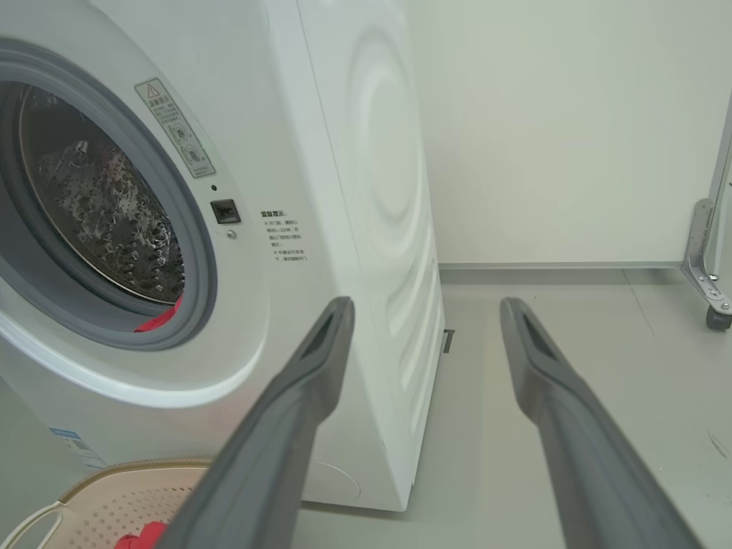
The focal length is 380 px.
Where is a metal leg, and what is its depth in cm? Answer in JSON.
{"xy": [722, 309], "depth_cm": 73.1}
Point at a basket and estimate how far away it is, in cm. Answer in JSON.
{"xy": [133, 494], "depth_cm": 51.8}
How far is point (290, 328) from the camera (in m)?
0.353
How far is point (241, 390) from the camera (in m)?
0.419
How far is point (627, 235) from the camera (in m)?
0.860
